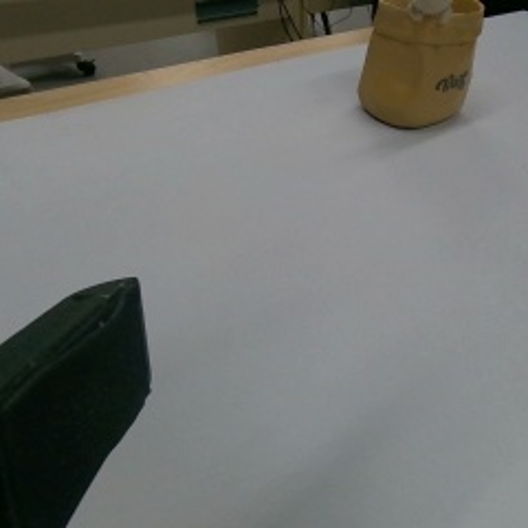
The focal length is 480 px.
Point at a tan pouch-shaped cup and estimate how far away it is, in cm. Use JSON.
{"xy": [423, 47], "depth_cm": 31.2}
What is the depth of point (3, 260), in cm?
22.6
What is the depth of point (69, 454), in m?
0.065
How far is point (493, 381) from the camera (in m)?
0.188
